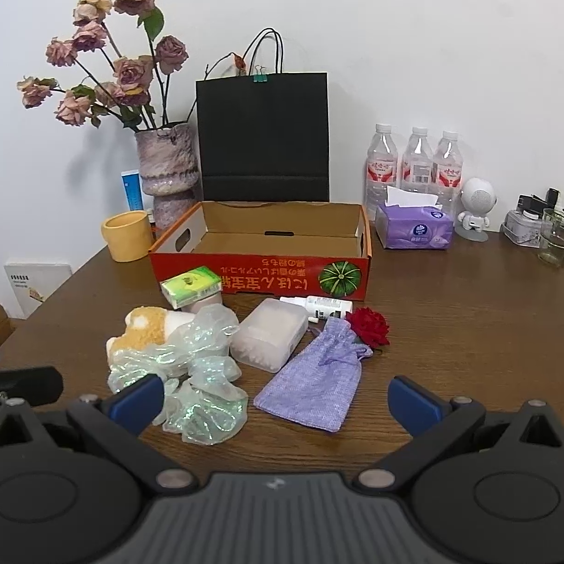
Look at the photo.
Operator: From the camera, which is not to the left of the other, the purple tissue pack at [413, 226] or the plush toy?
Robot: The purple tissue pack.
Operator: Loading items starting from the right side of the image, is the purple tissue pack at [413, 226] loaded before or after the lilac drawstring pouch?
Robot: Before.
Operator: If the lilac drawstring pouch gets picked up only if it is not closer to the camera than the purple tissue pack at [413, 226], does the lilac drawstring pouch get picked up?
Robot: No.
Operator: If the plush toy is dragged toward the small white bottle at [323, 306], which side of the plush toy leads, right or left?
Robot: Right.
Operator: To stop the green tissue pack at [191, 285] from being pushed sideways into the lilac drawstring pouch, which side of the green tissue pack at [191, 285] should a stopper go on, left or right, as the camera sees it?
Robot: Right.
